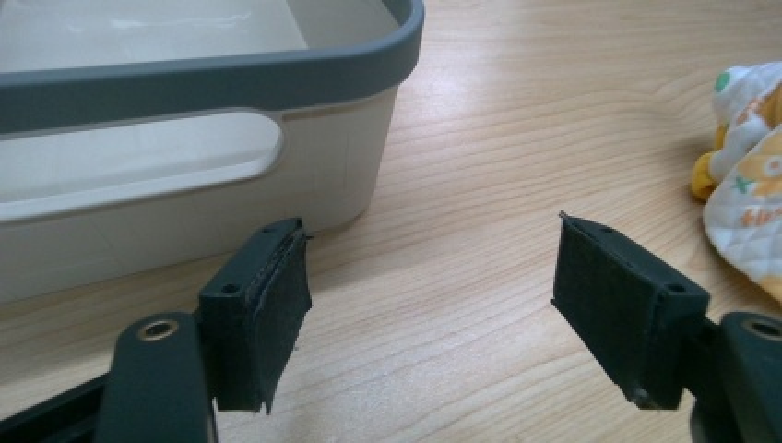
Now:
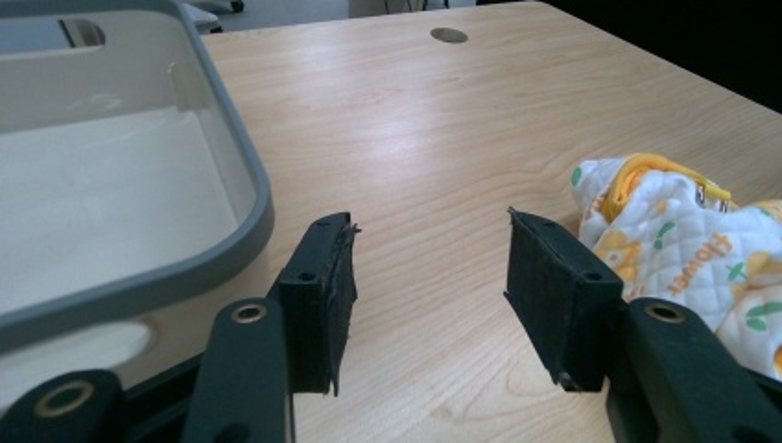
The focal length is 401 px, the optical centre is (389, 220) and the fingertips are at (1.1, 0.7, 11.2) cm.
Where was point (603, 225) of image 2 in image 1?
[763, 129]
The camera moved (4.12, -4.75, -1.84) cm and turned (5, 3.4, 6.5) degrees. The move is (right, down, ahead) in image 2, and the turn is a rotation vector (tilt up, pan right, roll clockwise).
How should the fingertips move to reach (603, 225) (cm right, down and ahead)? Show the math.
In image 1: (763, 129)
Lens distortion: small
Corrected for the turn = (763, 129) rotated by (-5, -3.4, -6.5) degrees = (705, 131)
Shift in x = 705 - 603 = 102 px
Pixels from centre = 705 - 389 = 316 px
Depth = (focal length * move right - pixels from centre * move ahead) / shift = (401 * 4.12 - 316 * (-1.84)) / 102 = (1652.12 - (-581.44)) / 102 = 2233.56 / 102 = 21.9 cm
Right of the camera = (x - centre x) * depth / focal length = (603 - 389) * 21.9 / 401 = 11.7 cm
Down from the camera = (y - centre y) * depth / focal length = (225 - 220) * 21.9 / 401 = 0.3 cm
Offset = (right, down, depth) - fingertips = (11.7, 0.3, 21.9) - (1.1, 0.7, 11.2) = (10.6, -0.4, 10.7) cm
Between the fingers? no
